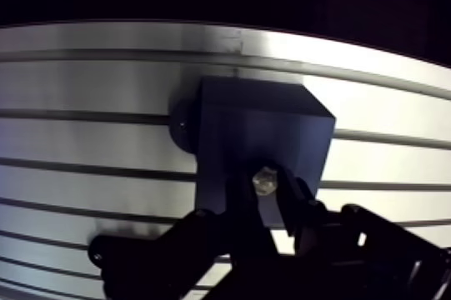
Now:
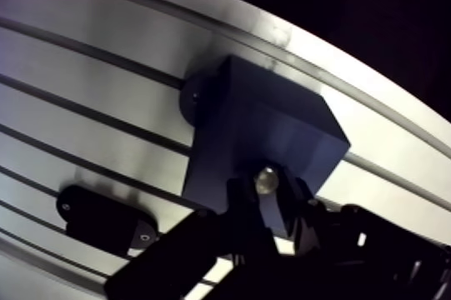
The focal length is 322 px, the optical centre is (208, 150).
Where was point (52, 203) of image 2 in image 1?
[85, 256]
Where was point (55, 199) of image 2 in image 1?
[86, 252]
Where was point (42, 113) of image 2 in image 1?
[49, 181]
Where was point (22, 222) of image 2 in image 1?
[67, 280]
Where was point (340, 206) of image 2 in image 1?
[353, 182]
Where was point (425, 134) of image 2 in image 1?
[416, 85]
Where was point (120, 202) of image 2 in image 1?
[144, 239]
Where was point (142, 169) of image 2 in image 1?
[154, 205]
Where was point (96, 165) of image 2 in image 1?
[112, 212]
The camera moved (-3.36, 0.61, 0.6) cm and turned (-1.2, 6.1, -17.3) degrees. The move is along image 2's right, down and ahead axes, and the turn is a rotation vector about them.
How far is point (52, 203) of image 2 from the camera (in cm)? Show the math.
Match in image 1: (85, 256)
Lens distortion: too large to triangulate
Depth ≈ 29.5 cm
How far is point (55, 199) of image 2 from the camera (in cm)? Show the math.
Match in image 1: (86, 252)
Lens distortion: too large to triangulate
Depth ≈ 29.2 cm
